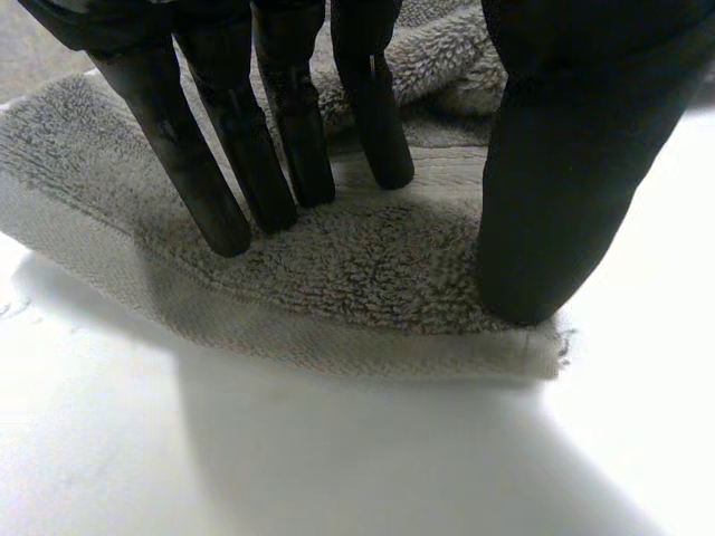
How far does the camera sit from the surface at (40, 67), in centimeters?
57.8 centimeters
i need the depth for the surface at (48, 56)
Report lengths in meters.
0.575 meters
